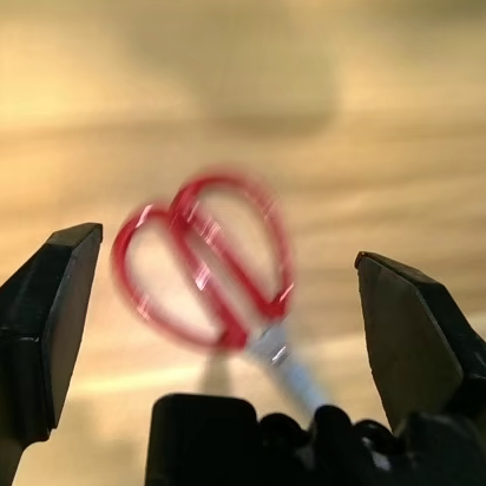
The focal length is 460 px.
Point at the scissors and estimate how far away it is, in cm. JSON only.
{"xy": [184, 217], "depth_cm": 23.0}
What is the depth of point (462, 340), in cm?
8.2
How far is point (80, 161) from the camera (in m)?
0.235
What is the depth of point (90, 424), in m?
0.201
